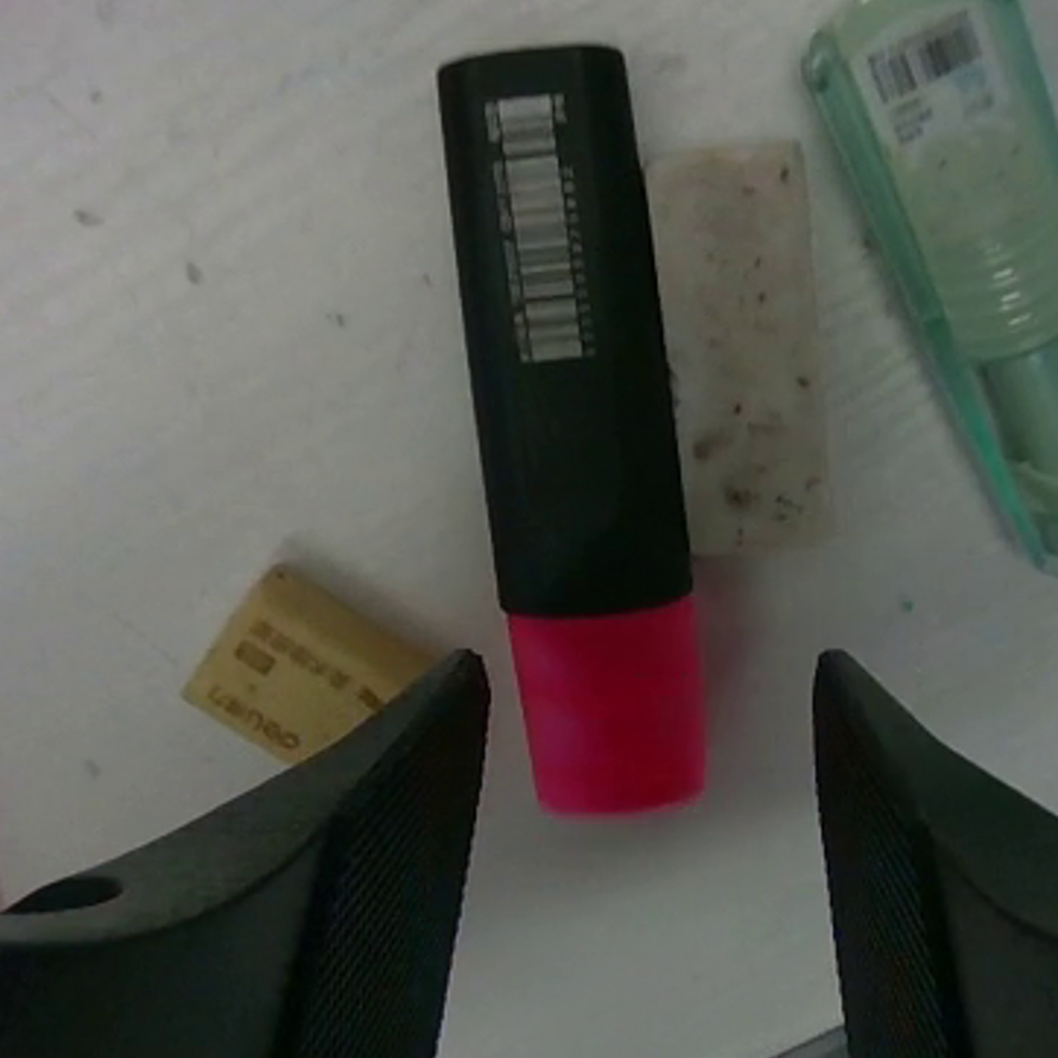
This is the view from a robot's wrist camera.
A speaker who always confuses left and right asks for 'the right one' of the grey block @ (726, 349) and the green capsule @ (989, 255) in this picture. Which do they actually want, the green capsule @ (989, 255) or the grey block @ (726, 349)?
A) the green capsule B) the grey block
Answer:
B
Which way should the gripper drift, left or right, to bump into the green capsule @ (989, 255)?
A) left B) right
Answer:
B
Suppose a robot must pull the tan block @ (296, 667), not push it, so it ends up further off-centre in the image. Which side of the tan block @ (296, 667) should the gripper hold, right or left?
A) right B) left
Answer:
B
